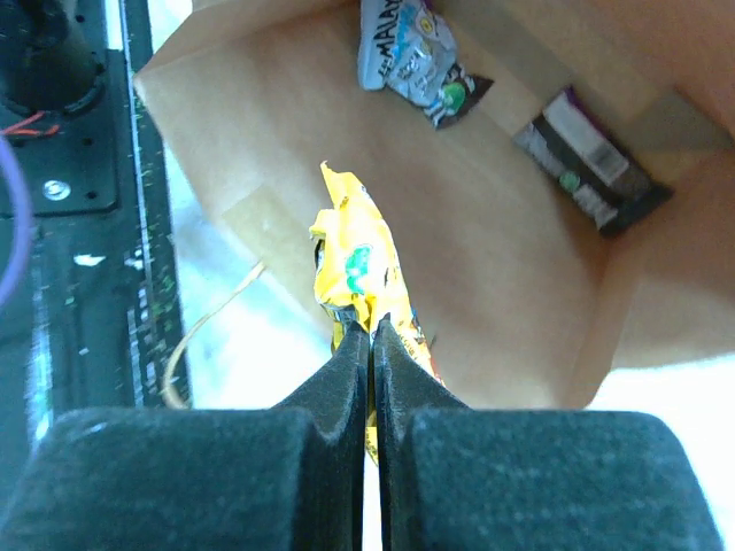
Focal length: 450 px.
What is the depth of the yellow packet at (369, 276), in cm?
14.7
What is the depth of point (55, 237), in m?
0.29
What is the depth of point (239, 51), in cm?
29.1
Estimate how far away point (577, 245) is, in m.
0.40
